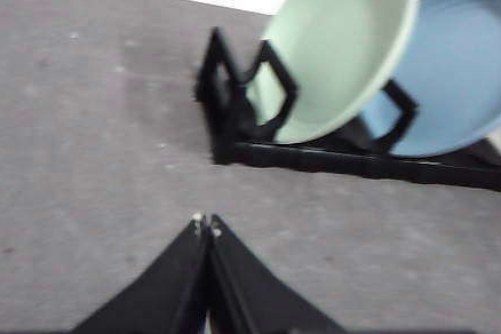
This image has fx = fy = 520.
Of the two upright gridlines in a rule-of-thirds overlay, which one, left or right, is closer to the rack near (349, 150)?
a) right
b) left
a
Which way should the camera pan to bring the rack near (349, 150) to the centre of the view, left or right?
a) right
b) left
a
